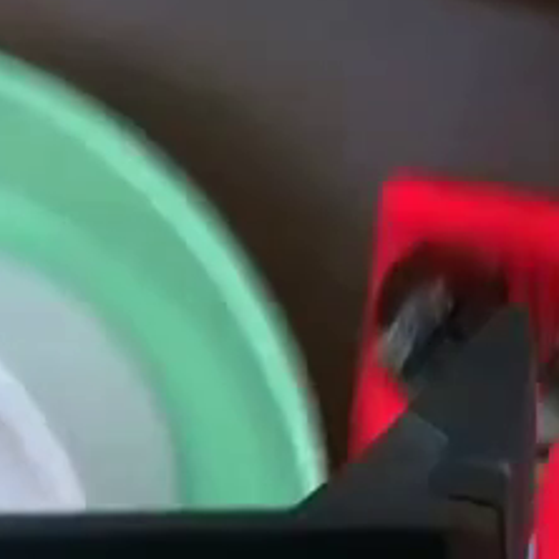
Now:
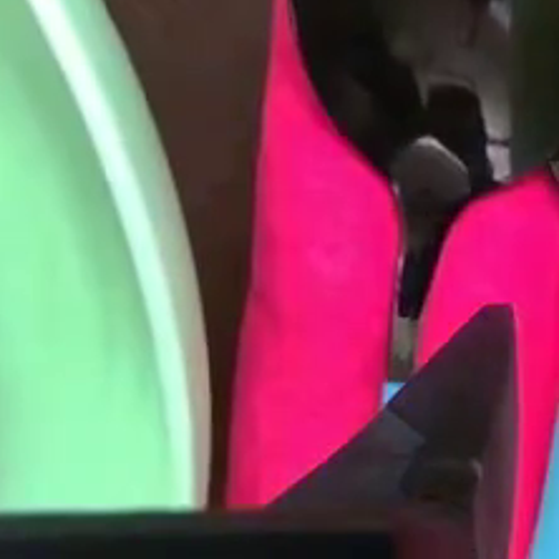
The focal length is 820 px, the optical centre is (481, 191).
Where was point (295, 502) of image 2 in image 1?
on the gripper
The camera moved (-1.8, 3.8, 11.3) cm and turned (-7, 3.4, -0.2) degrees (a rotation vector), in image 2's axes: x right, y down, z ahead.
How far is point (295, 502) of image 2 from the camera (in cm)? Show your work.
Same point in image 1: it moves with the camera, so can't triangulate
Estimated depth ~ 5.8 cm
